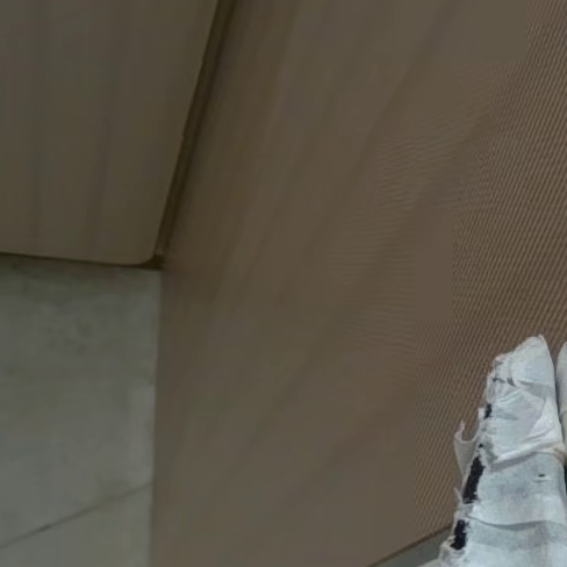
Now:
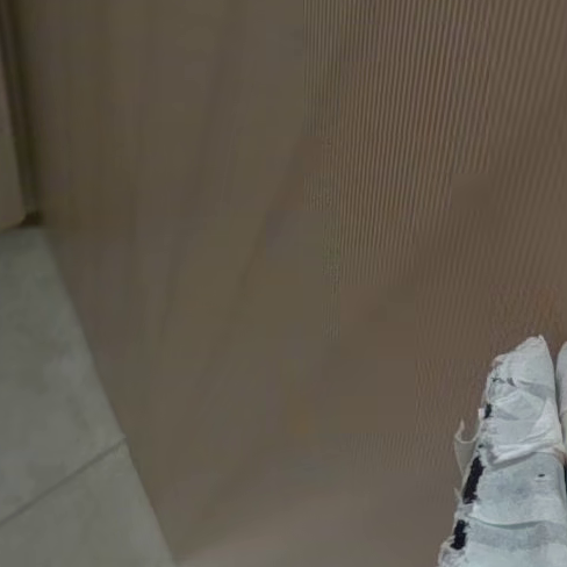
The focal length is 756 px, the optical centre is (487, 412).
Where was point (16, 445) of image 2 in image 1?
[92, 453]
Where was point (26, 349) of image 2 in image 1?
[120, 370]
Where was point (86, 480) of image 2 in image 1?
[146, 497]
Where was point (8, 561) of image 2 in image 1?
[60, 557]
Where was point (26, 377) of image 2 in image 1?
[114, 394]
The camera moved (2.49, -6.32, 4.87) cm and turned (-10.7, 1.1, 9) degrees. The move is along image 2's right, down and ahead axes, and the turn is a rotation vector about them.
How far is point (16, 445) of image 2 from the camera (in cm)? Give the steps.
Match in image 1: (92, 453)
Lens distortion: small
Without the rotation = (92, 453) rotated by (10.7, -1.1, -9) degrees = (74, 375)
Disparity in y = 375 - 445 = -70 px
Pixels from centre = 375 - 412 = -37 px
Depth = (focal length × move down - pixels from centre × move ahead) / disparity = (756 × (-6.32) - (-37) × 4.87) / (-70) = (-4777.92 - (-180.19)) / (-70) = -4597.73 / (-70) = 65.7 cm
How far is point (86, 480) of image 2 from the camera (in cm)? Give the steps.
Match in image 1: (146, 497)
Lens distortion: small
Without the rotation = (146, 497) rotated by (10.7, -1.1, -9) degrees = (138, 409)
Disparity in y = 409 - 480 = -71 px
Pixels from centre = 409 - 412 = -3 px
Depth = (focal length × move down - pixels from centre × move ahead) / disparity = (756 × (-6.32) - (-3) × 4.87) / (-71) = (-4777.92 - (-14.61)) / (-71) = -4763.31 / (-71) = 67.1 cm
